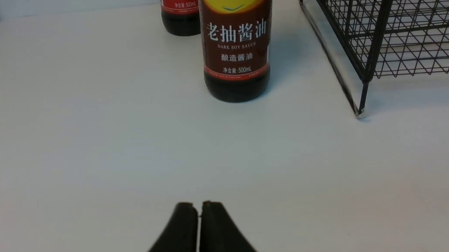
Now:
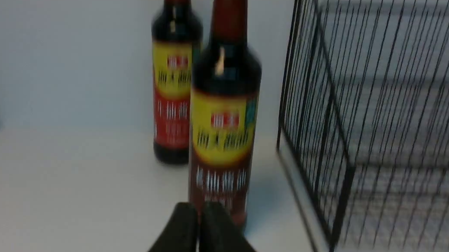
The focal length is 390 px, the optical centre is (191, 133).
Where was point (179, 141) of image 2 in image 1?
[189, 5]
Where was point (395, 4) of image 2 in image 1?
out of view
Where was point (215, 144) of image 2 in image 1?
out of view
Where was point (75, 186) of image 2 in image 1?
[88, 68]
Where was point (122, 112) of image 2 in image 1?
out of view
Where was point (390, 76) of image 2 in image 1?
out of view
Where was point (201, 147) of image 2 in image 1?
out of view
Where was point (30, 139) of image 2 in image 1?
[33, 30]
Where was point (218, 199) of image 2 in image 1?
[235, 54]
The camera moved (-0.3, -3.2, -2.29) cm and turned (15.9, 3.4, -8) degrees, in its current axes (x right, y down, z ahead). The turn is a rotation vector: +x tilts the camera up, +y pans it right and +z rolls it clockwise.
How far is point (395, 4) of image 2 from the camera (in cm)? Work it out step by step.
Match in image 1: out of view, so can't triangulate
Depth by eye ≈ 52.6 cm
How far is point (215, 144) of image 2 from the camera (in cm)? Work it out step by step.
Match in image 1: out of view, so can't triangulate
Depth by eye ≈ 35.2 cm
